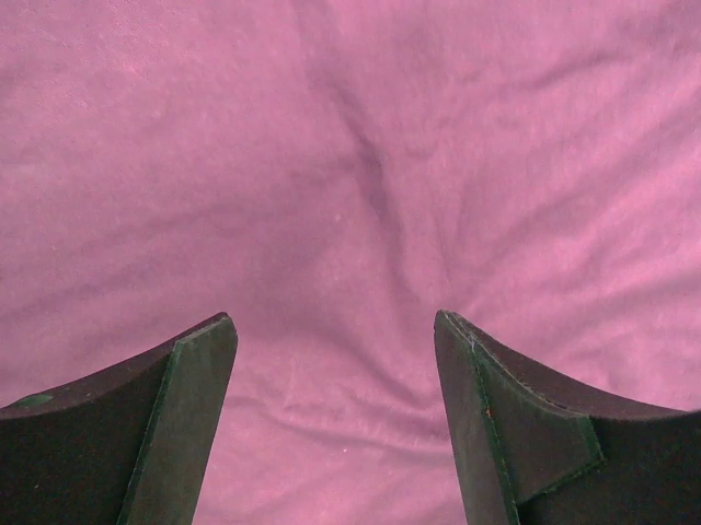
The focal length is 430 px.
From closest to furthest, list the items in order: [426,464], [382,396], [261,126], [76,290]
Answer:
[261,126] → [76,290] → [382,396] → [426,464]

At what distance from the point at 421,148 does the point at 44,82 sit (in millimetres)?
166

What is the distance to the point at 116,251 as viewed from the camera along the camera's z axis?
0.210 metres

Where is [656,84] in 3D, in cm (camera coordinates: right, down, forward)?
(14.0, -8.5, 19.6)

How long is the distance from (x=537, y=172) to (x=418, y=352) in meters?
0.113

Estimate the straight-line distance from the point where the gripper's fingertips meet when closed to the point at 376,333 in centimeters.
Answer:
9.0

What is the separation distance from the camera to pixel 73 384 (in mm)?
85

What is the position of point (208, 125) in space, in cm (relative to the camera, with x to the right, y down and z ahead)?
(-6.5, -6.4, 19.1)

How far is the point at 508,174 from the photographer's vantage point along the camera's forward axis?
0.681 feet

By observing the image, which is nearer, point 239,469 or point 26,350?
point 26,350

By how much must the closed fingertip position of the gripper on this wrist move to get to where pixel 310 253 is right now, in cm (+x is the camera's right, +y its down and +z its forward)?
(-1.5, -2.6, 6.7)

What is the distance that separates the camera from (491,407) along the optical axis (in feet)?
0.299

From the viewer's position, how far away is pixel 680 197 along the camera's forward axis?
21.8cm

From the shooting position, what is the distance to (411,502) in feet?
0.945

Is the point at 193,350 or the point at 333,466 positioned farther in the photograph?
the point at 333,466

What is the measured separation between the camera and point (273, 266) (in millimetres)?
218

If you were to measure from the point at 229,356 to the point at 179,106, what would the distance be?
0.382 feet

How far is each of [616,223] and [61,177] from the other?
10.72 inches

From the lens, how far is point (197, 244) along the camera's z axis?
21.1 cm

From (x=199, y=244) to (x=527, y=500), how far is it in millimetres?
181

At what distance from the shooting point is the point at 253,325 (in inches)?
9.03

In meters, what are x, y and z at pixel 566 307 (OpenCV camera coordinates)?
(0.118, 0.022, 0.238)

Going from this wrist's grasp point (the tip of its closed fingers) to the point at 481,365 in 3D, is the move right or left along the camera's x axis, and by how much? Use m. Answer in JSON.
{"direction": "right", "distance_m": 0.036}

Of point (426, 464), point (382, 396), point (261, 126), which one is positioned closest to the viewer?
point (261, 126)

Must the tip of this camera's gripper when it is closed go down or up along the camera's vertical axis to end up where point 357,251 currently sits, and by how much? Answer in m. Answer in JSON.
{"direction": "up", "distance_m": 0.027}

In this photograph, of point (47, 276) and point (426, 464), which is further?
point (426, 464)

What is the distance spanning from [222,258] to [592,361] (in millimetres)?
218
